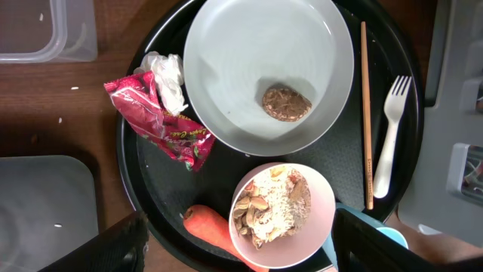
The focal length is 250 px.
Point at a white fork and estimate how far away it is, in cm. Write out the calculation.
Location: (395, 103)
Endpoints: (375, 196), (401, 76)
Apparent size = sqrt((401 - 375)**2 + (196 - 76)**2) = 123 px
Physical size ~ 15.9 cm
Distance from the camera = focal length * physical size / apparent size = 250 * 15.9 / 123 = 32.3 cm
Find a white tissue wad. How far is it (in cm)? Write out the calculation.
Location: (164, 66)
Endpoints: (147, 53), (182, 93)
Apparent size = sqrt((182 - 147)**2 + (93 - 53)**2) = 53 px
Physical size ~ 4.6 cm
Distance from the camera = focal length * physical size / apparent size = 250 * 4.6 / 53 = 21.7 cm
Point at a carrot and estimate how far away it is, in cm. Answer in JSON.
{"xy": [205, 224], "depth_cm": 25.7}
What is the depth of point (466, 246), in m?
0.397
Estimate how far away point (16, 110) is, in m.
0.234
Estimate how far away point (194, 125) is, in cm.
25.7
